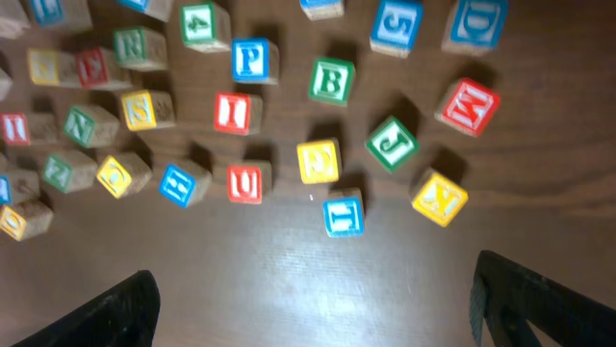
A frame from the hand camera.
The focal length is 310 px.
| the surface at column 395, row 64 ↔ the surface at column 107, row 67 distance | 10 inches. |
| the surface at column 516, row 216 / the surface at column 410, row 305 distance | 5 inches. |
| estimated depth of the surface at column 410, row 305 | 11 inches. |
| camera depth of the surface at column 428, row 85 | 10 inches. |
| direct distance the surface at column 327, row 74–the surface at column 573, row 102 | 7 inches. |
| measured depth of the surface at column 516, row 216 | 10 inches. |
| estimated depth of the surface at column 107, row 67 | 11 inches. |
